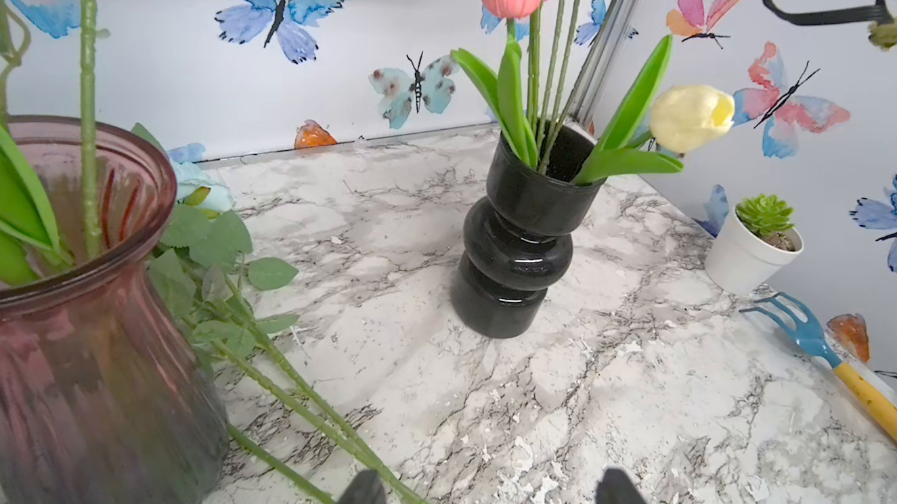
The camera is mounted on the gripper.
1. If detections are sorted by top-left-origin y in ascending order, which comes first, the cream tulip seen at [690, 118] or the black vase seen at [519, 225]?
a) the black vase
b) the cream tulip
b
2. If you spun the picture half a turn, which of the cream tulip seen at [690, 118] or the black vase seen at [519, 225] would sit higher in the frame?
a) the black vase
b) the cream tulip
a
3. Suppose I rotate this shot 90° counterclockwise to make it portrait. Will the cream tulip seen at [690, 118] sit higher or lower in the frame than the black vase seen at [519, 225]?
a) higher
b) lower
a
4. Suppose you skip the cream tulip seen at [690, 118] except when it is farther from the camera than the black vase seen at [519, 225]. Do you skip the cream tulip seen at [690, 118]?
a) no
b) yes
b
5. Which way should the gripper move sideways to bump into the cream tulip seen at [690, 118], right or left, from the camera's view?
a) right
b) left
a
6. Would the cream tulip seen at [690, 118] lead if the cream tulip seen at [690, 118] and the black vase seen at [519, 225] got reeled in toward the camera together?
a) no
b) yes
b
